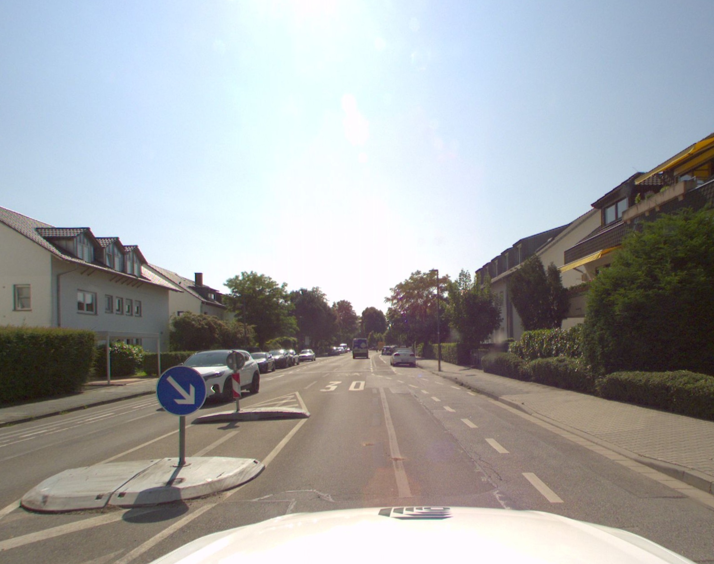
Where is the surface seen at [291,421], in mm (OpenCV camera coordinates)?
(-1367, 3000, 9424)

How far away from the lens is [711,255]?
361 inches

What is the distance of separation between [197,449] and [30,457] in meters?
2.88

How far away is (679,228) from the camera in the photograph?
1007 centimetres

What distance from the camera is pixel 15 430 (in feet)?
37.4

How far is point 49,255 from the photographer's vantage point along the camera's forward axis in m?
26.7

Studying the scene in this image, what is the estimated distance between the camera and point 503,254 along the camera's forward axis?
38.7 meters

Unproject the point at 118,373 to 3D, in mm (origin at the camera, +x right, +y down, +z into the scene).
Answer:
(-14329, 5674, 28303)

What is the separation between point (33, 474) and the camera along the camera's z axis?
6372 mm

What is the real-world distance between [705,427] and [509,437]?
3278 mm

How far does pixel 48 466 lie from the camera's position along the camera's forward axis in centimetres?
679

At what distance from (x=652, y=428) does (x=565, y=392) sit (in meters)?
5.40

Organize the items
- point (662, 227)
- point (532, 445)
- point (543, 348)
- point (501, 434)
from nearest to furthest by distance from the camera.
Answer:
point (532, 445) → point (501, 434) → point (662, 227) → point (543, 348)

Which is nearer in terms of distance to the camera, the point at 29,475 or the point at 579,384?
the point at 29,475

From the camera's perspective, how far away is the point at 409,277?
52514 mm

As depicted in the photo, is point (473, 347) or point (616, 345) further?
point (473, 347)

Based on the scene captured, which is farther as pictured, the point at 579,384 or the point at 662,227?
the point at 579,384

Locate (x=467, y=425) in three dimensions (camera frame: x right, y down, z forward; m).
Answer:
(2.23, 2.81, 8.25)

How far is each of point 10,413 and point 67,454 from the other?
8111mm

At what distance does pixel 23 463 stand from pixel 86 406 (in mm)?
8542

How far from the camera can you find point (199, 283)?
5828cm

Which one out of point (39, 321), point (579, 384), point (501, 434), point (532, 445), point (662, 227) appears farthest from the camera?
point (39, 321)

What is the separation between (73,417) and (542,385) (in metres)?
14.5
